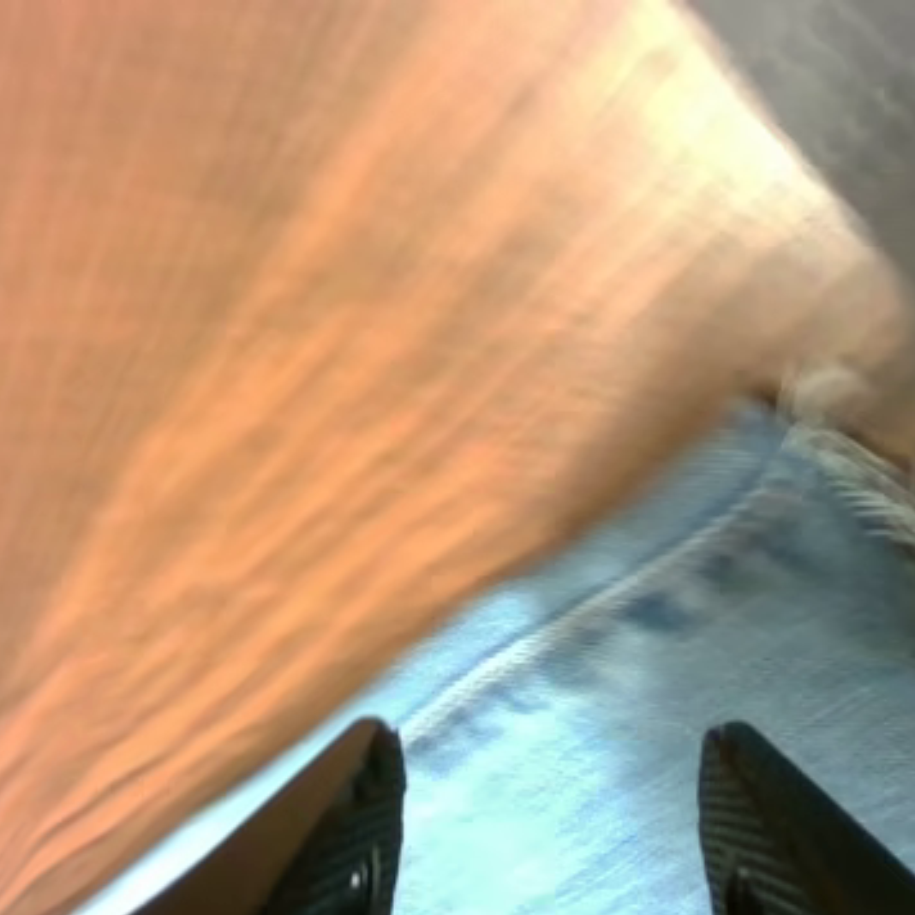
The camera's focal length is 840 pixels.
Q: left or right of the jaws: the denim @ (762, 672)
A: right
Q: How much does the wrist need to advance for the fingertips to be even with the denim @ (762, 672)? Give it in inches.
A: 0.9
